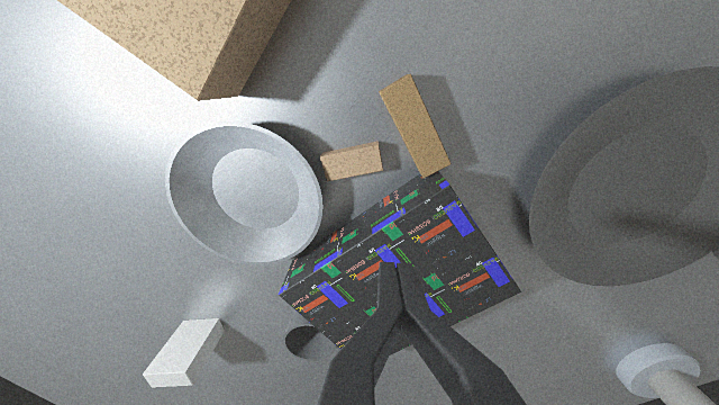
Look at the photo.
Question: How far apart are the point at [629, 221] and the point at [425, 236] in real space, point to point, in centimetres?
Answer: 23.4 centimetres

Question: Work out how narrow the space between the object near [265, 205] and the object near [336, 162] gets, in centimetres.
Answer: 1.1 centimetres

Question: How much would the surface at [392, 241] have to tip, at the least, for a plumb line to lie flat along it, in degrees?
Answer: 90 degrees

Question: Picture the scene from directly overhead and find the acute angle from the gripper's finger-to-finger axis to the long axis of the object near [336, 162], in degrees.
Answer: 14 degrees

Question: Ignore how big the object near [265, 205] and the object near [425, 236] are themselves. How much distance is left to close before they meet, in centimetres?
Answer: 1.4 centimetres

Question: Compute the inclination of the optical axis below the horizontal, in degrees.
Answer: 66 degrees

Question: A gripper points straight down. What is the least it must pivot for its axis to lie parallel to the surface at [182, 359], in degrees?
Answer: 0 degrees

